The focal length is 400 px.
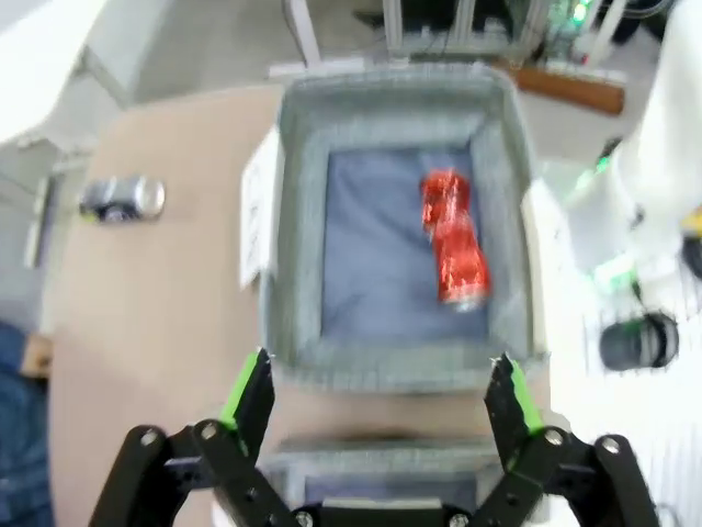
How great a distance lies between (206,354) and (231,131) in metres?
0.277

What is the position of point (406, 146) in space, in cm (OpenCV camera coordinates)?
(6.1, -13.6, 42.4)

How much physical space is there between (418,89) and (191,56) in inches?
69.93

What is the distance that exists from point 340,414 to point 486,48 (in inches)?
58.34

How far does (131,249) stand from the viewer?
44.3cm

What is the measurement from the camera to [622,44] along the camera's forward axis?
1428 mm

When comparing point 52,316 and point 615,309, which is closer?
point 615,309

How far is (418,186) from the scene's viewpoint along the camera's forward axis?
1.352 feet

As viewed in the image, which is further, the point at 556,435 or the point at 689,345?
the point at 689,345

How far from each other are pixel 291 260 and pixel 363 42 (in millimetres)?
1505

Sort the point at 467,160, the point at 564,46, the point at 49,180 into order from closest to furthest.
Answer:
the point at 467,160 < the point at 564,46 < the point at 49,180

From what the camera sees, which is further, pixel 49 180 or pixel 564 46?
pixel 49 180

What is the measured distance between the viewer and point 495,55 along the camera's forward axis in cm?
138.0

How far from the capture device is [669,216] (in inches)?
13.03

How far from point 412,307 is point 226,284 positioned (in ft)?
0.651

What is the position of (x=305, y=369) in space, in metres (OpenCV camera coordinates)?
(-0.040, 0.089, 0.344)

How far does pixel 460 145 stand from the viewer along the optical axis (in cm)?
41.7

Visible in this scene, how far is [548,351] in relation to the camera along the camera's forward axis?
0.263m

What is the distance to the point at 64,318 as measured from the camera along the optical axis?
0.430 meters

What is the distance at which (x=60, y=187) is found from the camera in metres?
1.593

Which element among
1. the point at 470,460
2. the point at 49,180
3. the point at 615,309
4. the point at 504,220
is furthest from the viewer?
the point at 49,180

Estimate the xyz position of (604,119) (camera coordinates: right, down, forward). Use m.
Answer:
(1.048, -0.619, 1.327)

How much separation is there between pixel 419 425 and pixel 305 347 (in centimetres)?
13.2
